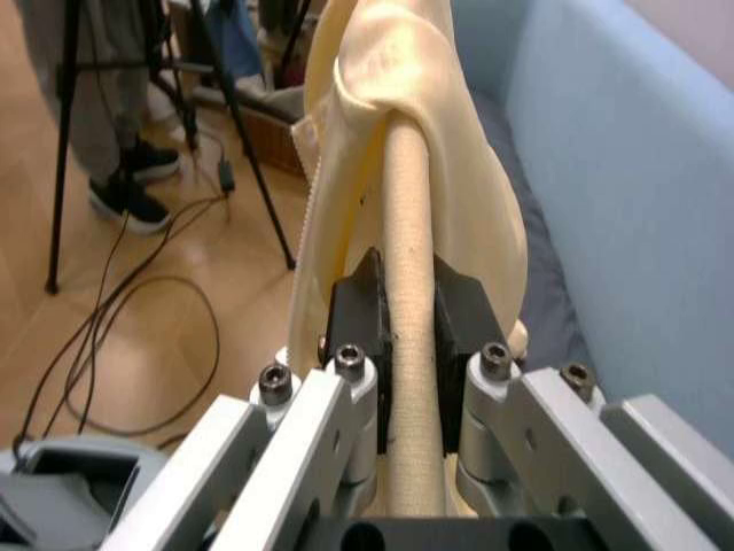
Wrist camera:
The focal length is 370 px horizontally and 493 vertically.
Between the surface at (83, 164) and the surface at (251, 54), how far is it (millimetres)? I'd say 737mm.
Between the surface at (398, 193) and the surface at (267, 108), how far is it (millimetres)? I'd say 1500mm.
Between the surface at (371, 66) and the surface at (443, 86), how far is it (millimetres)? I'd say 29mm.
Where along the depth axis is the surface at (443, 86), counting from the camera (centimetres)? About 14.6cm.
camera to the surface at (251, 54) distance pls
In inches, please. Maybe 62.8in.
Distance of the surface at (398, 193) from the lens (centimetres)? The camera is 12.8cm from the surface at (398, 193).
